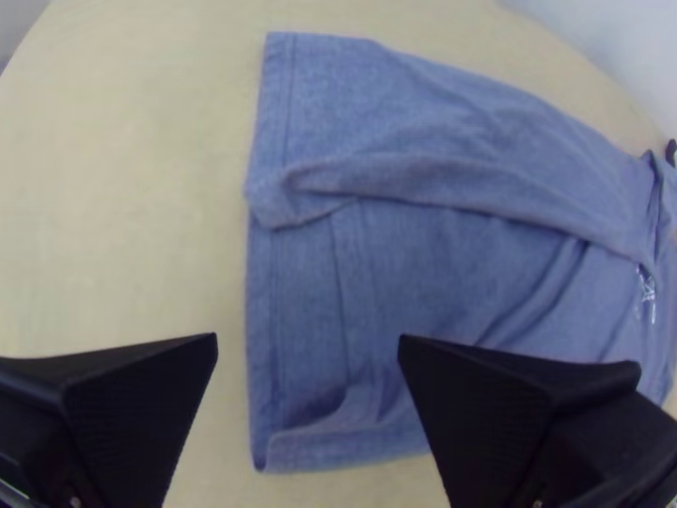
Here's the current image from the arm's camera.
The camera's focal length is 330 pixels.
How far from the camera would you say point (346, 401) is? 7.1 inches
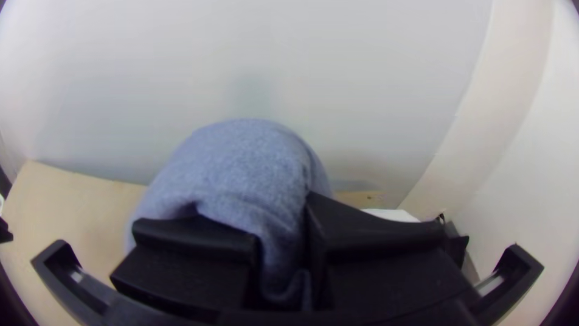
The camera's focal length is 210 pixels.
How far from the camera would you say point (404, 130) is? 18.4 inches
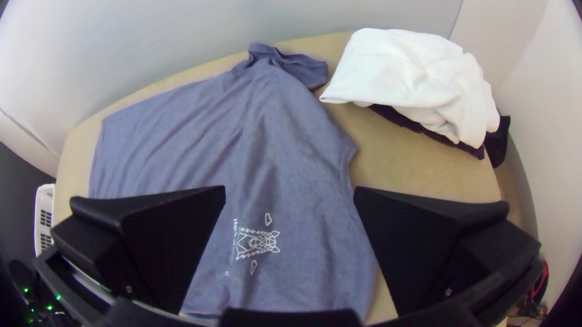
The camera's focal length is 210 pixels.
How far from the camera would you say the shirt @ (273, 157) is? 11.7 inches
